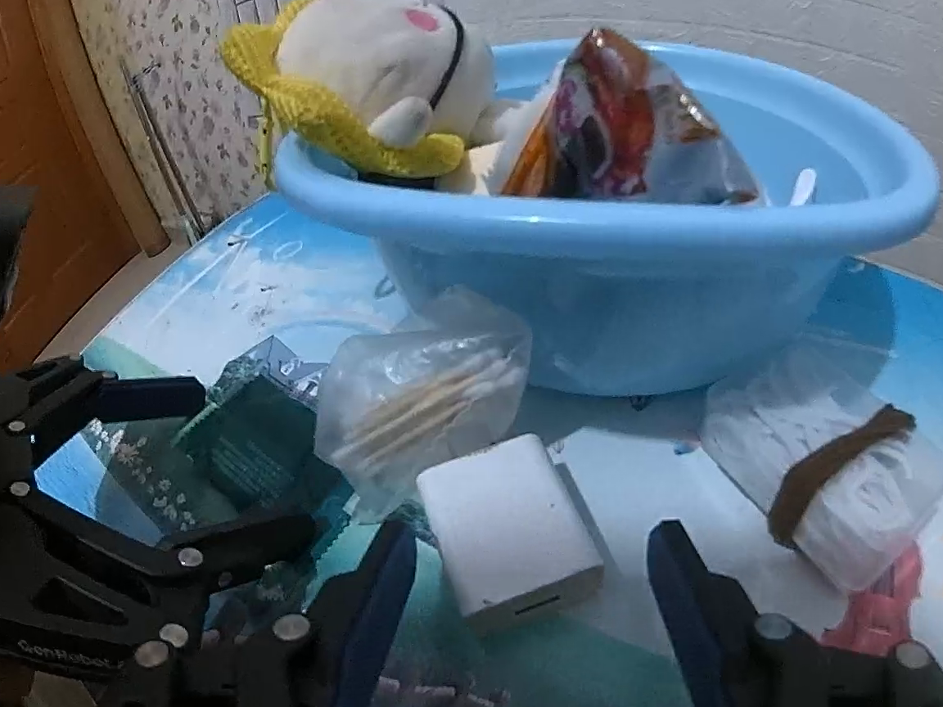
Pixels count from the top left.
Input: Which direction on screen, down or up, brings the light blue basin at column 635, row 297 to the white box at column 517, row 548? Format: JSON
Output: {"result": "down"}
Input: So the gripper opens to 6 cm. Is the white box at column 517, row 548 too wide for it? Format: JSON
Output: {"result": false}
